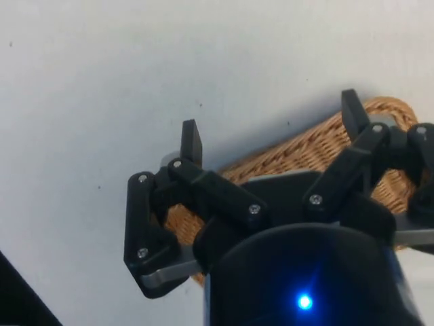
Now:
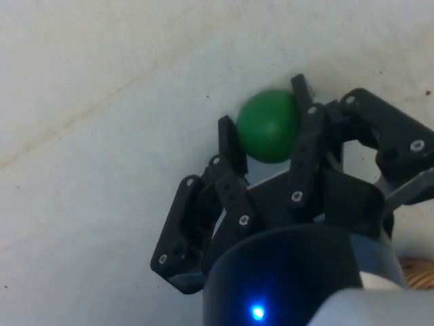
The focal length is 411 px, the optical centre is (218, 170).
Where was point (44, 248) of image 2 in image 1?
[74, 14]
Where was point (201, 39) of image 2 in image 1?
out of view
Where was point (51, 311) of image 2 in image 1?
[47, 85]
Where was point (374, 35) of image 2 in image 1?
out of view
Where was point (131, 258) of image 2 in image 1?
[153, 49]
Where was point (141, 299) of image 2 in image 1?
[142, 93]
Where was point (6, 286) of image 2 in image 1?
[11, 45]
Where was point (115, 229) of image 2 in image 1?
[152, 14]
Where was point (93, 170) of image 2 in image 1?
out of view
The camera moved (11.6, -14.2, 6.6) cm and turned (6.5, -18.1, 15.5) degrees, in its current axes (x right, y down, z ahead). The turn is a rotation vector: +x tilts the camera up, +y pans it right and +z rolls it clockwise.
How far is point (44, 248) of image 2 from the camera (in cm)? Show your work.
Match in image 1: (74, 14)
Lens distortion: small
With the camera's turn undone = (74, 14) rotated by (-6.5, 18.1, -15.5) degrees = (184, 96)
Disparity in y = 96 - 248 = -152 px
Pixels from centre = 96 - 170 = -74 px
Depth = (focal length * move down - pixels from centre * move ahead) / disparity = (411 * (-14.2) - (-74) * 6.6) / (-152) = (-5836.2 - (-488.4)) / (-152) = -5347.8 / (-152) = 35.2 cm
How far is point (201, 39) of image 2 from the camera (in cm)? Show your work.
Match in image 1: out of view, so can't triangulate
Depth by eye: about 24.4 cm
